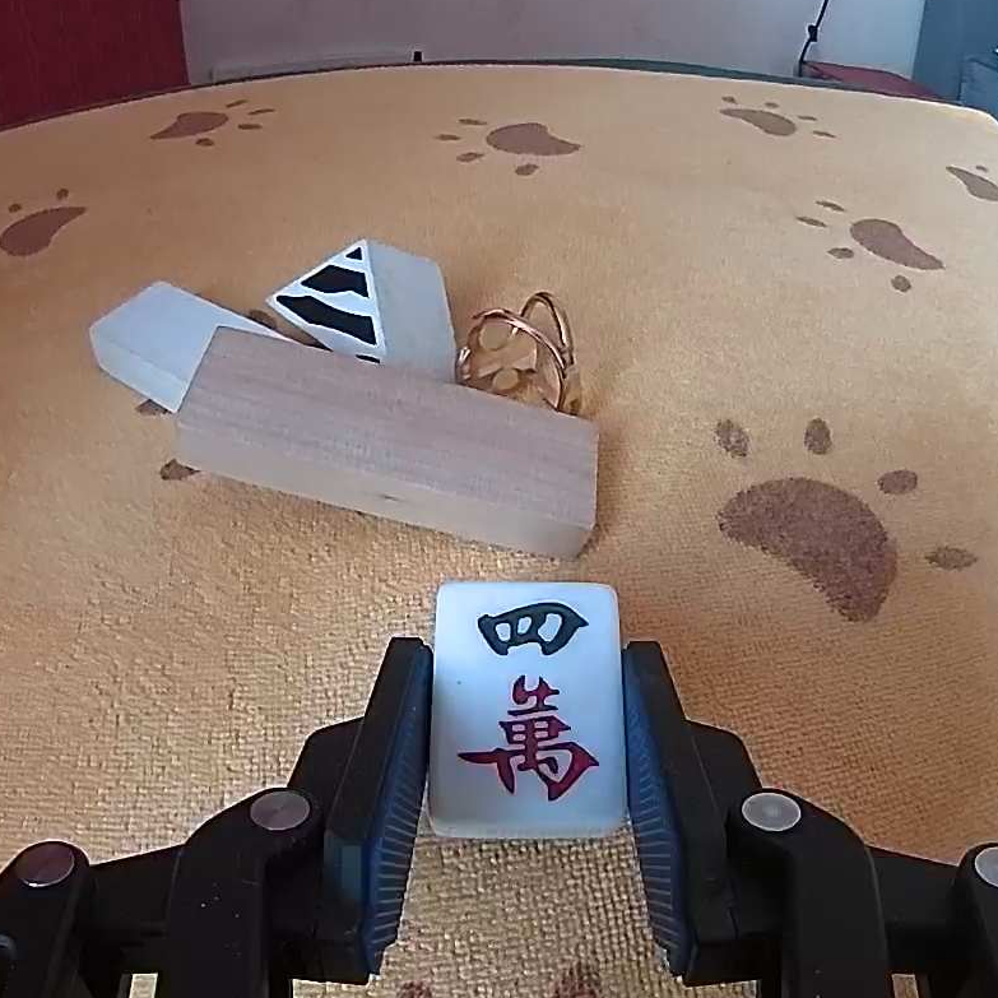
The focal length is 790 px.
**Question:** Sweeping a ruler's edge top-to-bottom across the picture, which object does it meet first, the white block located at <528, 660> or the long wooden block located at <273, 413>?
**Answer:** The long wooden block

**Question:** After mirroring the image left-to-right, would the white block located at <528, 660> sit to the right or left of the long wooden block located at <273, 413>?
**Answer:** Left

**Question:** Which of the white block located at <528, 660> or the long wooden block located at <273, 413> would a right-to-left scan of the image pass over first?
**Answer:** The white block

